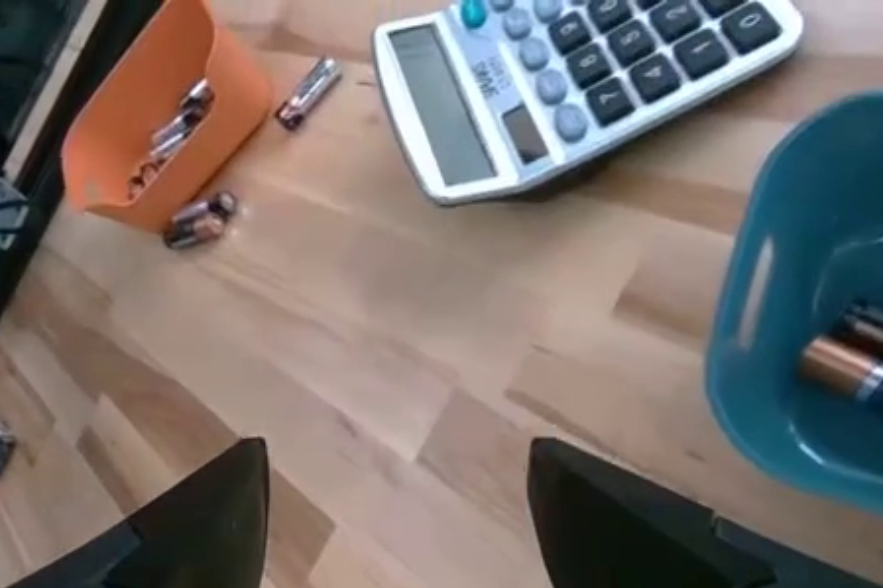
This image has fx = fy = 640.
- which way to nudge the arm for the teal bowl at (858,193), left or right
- Right.
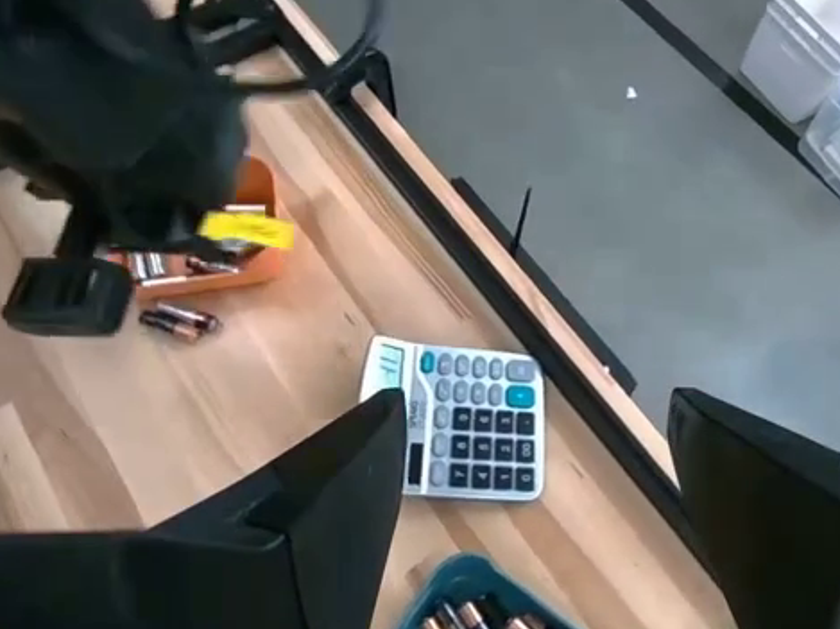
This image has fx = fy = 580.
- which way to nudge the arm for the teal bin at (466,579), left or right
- Left.
